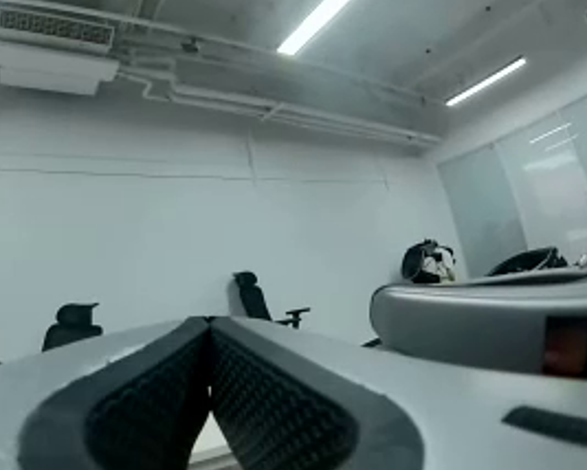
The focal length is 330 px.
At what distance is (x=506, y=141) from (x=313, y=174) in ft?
10.769

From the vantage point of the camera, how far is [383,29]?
377.5cm

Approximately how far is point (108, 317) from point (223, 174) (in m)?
1.856

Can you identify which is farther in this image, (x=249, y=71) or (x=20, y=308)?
(x=249, y=71)

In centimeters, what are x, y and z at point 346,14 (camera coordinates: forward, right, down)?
(334.1, 72.9, -249.2)

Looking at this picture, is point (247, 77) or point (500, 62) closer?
point (247, 77)

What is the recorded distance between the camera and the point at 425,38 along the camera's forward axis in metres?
4.169

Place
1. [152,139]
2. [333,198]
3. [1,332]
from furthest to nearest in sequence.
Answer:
[333,198] → [152,139] → [1,332]

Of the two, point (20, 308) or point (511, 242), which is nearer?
point (20, 308)

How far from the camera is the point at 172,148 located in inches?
124.40

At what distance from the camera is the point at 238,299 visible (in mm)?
3320

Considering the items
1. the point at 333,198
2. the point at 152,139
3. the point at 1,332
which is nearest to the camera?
the point at 1,332

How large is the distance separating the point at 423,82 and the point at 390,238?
275.8 centimetres

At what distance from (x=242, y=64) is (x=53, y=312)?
10.064 feet

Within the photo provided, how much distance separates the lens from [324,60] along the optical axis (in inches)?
162.73

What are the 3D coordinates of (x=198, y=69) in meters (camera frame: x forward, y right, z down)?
(3.203, -0.993, -1.811)

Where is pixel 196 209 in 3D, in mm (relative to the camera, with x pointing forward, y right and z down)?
(3215, -955, -234)

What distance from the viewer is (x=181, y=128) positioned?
327.2 centimetres

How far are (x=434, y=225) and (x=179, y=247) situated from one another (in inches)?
184.58

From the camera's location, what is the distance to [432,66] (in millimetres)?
4991

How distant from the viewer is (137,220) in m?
2.803

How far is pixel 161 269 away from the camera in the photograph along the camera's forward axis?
2876 millimetres

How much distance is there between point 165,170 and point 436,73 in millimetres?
4777
